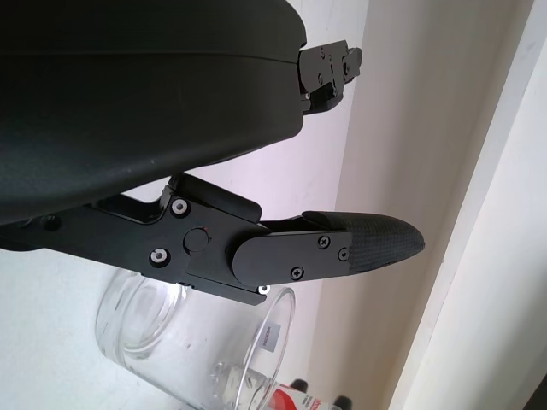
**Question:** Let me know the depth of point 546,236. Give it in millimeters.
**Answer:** That's 307 millimeters.

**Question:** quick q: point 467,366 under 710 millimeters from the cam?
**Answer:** yes

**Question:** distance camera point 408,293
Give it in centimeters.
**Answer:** 36.8 centimeters.

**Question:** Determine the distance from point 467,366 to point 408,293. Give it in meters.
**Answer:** I'd say 0.098 meters.

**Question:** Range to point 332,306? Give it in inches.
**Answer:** Maybe 17.1 inches.

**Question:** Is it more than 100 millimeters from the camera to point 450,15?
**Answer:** yes

